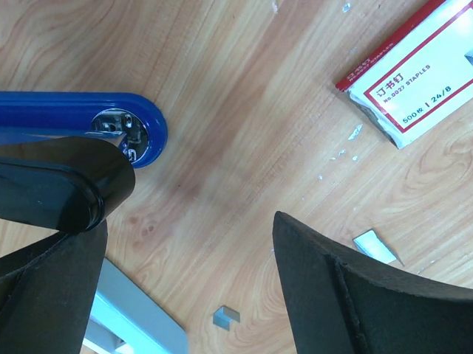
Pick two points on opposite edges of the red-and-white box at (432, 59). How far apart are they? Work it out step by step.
Real size: about 4.0 cm
Edge pixels: (402, 26), (469, 100)
Size in pixels = sqrt((469 - 402)^2 + (100 - 26)^2) = 100 px
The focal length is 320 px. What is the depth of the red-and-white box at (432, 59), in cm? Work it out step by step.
Depth = focal length * real size / size in pixels = 320 * 4.0 / 100 = 12.8 cm
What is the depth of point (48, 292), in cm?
8.8
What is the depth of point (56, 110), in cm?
14.4
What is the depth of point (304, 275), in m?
0.107
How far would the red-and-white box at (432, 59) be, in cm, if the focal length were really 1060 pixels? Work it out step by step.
Depth = focal length * real size / size in pixels = 1060 * 4.0 / 100 = 42.4 cm
